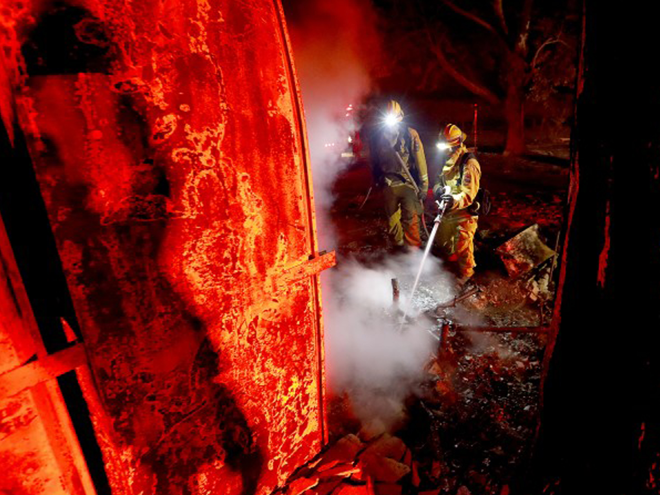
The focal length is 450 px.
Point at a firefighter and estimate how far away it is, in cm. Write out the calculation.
Position in the image: (458, 202)
Edges: (456, 125), (460, 282)
Apparent size = sqrt((460 - 456)**2 + (282 - 125)**2) = 157 px
True size ~ 172.0 cm
Distance from the camera = focal length * true size / apparent size = 450 * 172.0 / 157 = 493.0 cm
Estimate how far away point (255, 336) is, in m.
1.965
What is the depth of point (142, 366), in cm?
171.3
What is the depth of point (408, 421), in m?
3.263
